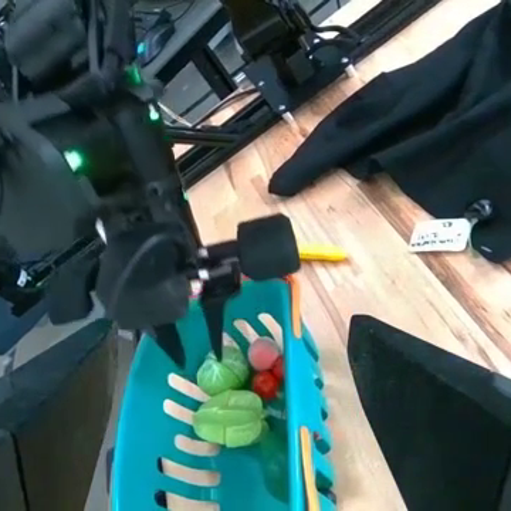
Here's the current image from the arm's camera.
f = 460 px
Ignoring left-right and up-down, how far ahead of the fingers along the tool axis is the pale green ball at <222, 374>?
[A] 49.8 inches
[B] 10.8 inches
[C] 29.9 inches
[D] 18.0 inches
B
How far should the fingers shift up or down, in the wrist frame, to be in line with the pale green ball at <222, 374>?
[A] down by 8.0 inches
[B] up by 8.0 inches
A
